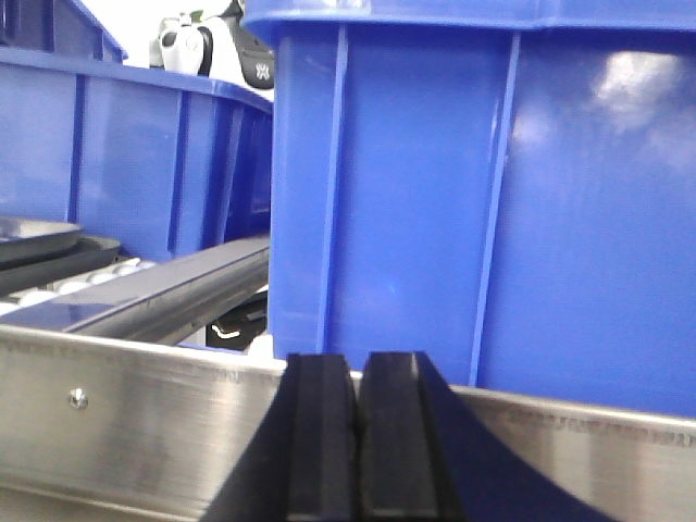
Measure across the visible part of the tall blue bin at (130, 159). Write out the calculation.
Physical size ~ 15.4 cm
Edges: (118, 239), (144, 70)
Apparent size = sqrt((144 - 118)**2 + (239 - 70)**2) = 171 px
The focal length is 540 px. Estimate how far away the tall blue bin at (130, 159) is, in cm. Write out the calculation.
Distance = focal length * physical size / apparent size = 540 * 15.4 / 171 = 48.6 cm
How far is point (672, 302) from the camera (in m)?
0.21
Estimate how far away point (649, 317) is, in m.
0.21
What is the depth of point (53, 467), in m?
0.23
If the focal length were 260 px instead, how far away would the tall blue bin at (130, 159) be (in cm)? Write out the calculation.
Distance = focal length * physical size / apparent size = 260 * 15.4 / 171 = 23.4 cm
